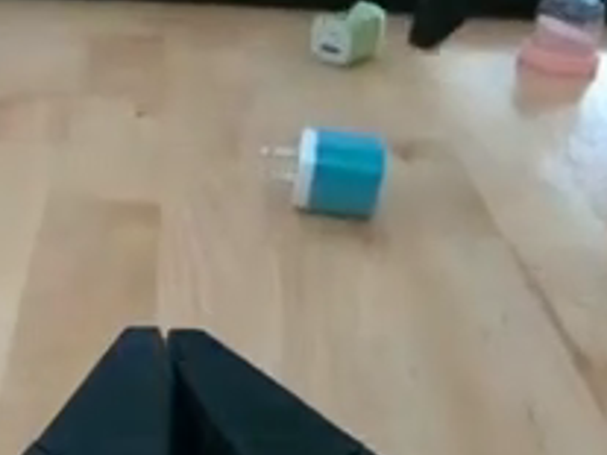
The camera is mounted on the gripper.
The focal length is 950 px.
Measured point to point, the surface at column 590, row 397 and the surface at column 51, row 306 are 17.4 centimeters apart.
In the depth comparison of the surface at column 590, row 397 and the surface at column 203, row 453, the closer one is the surface at column 203, row 453.
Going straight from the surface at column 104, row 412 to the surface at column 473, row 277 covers 30.6 centimeters.
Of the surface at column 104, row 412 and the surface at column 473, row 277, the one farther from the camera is the surface at column 473, row 277.
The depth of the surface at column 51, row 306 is 32.1 centimeters.
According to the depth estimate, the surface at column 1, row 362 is 29.0 centimeters from the camera.
